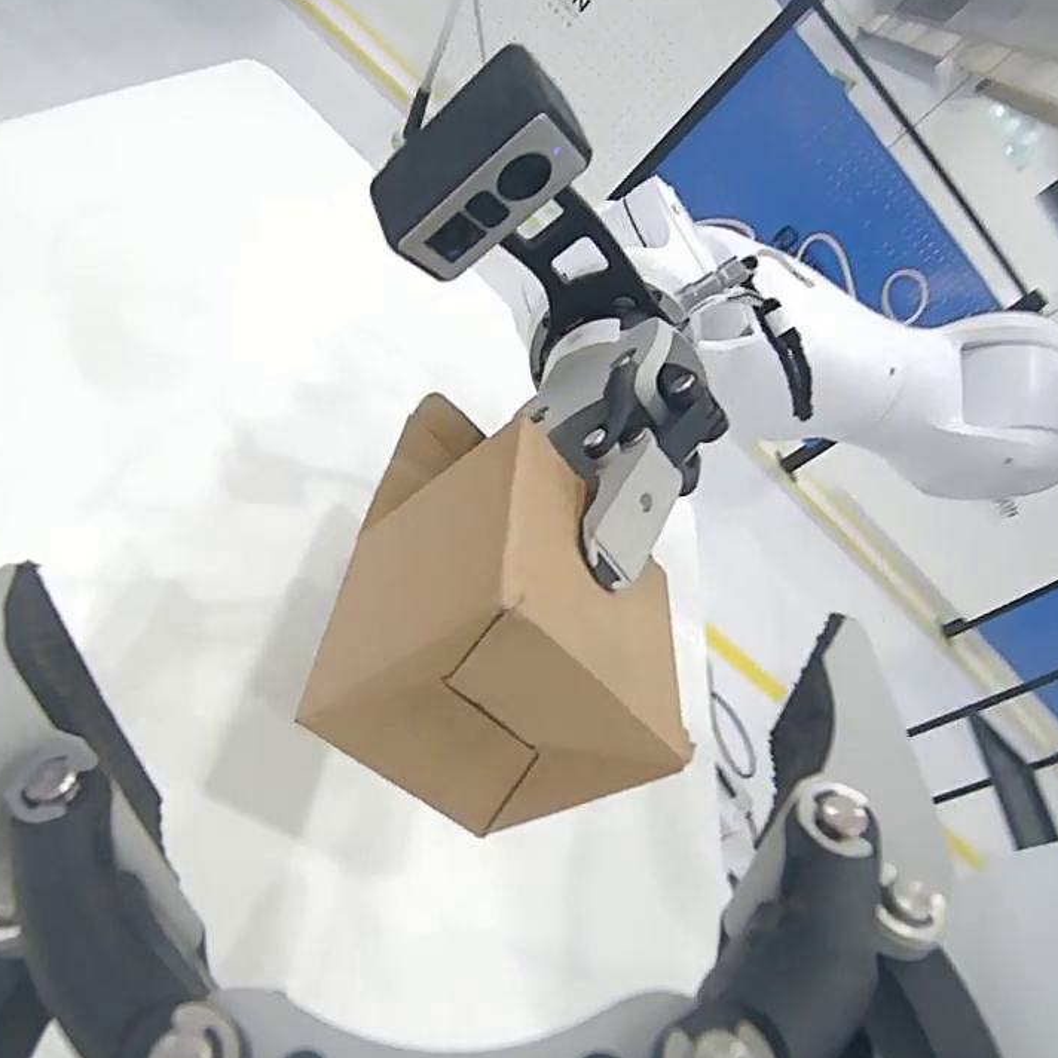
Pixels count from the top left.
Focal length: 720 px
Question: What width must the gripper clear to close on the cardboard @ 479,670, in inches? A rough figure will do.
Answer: 4in

